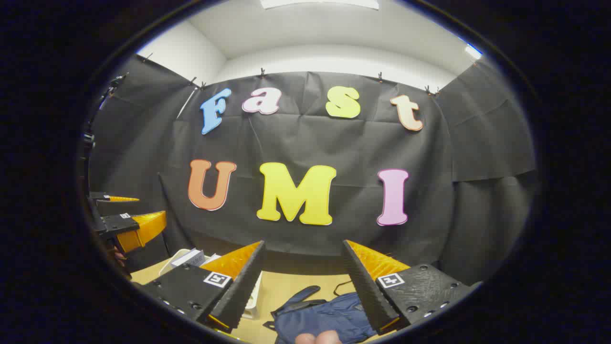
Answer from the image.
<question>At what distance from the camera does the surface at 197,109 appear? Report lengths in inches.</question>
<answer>It's 28.5 in away.</answer>
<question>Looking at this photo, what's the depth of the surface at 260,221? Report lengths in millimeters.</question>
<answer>Looks like 724 mm.</answer>
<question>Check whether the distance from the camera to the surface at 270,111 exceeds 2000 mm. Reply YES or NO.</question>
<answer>NO</answer>
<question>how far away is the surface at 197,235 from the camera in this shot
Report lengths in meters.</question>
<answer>Estimated at 0.684 m.</answer>
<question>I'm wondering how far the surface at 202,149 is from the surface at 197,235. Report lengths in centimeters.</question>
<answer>approx 53.9 cm</answer>
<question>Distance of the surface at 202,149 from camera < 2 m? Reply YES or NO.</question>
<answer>YES</answer>
